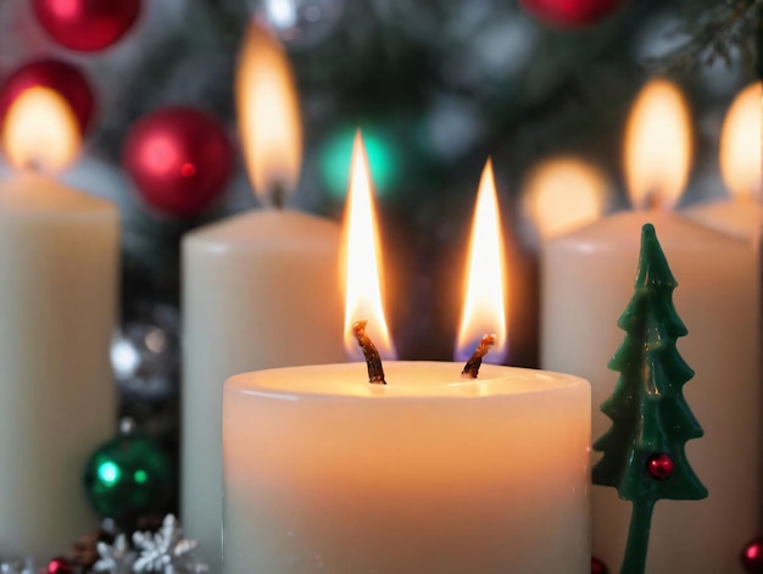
How far into the scene is the white pillar candle near x=251, y=288, counting from the camera (m)? Round it. Number only. -> 0.66
will need to grip the green christmas ball ornament near x=128, y=478, how wide is it
In m, please. Round it. Number only. -> 0.04
What is the true length of the candle flame near x=363, y=260, not its size in pixels (m)? Round it. Number only. -> 0.07
Edge to edge, how wide is the white pillar candle near x=251, y=288 (m)? Round it. Number only. -> 0.06
From end to end, how long is the candle rim (m)? Round it. Number only. -> 0.10
